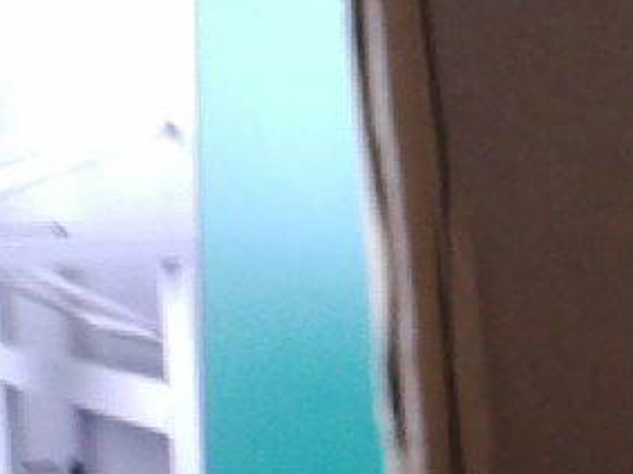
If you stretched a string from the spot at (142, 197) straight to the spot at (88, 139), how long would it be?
About 290 millimeters apart.
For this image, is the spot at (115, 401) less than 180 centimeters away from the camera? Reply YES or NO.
NO.
